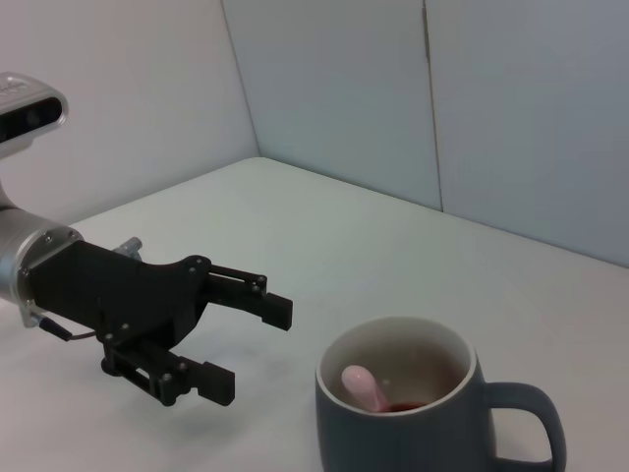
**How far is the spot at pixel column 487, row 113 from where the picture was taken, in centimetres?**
53.5 centimetres

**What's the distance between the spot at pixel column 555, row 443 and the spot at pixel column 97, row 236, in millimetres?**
603 millimetres

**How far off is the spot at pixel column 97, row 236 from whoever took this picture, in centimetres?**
74.2 centimetres

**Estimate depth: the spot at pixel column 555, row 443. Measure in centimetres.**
29.5 centimetres

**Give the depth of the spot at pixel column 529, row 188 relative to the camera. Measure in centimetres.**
53.4 centimetres

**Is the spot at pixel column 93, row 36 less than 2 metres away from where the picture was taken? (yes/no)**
yes

